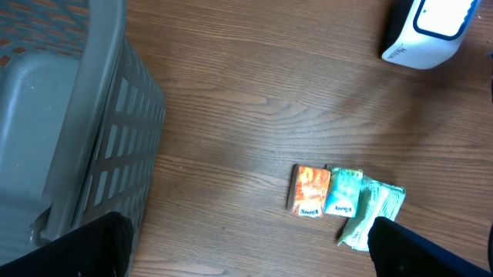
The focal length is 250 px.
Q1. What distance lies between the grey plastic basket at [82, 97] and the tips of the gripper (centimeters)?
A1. About 9.5 centimetres.

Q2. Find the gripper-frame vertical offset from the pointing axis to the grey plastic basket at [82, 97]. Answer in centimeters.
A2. 3.9 centimetres up.

